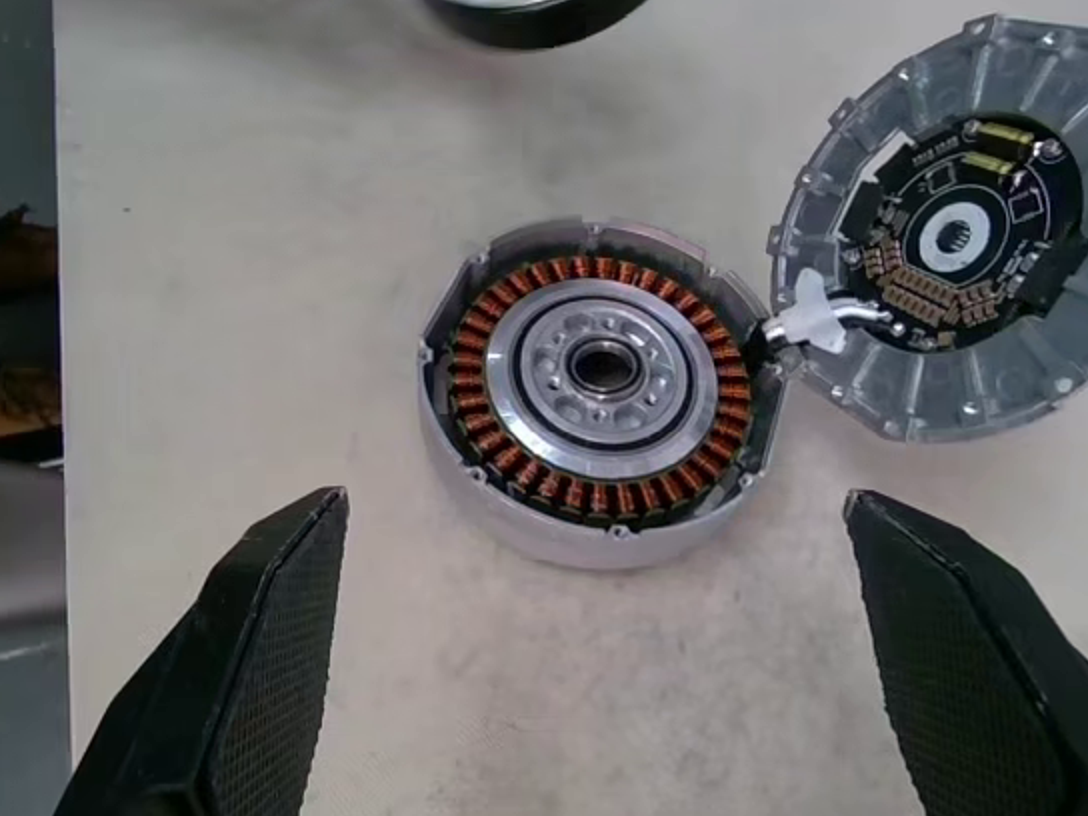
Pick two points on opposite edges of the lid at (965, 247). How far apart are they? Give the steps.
True size ≈ 8.7 cm
Opposite edges: (965, 27), (965, 437)
Apparent size = 437 − 27 = 410 px
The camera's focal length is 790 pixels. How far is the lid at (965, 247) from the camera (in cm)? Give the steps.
Depth = focal length × true size ÷ apparent size = 790 × 8.7 ÷ 410 = 16.8 cm
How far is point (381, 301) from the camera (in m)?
0.23
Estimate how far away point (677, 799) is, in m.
0.17
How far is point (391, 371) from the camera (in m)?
0.21
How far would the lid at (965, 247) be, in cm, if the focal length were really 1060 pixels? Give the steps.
Depth = focal length × true size ÷ apparent size = 1060 × 8.7 ÷ 410 = 22.5 cm
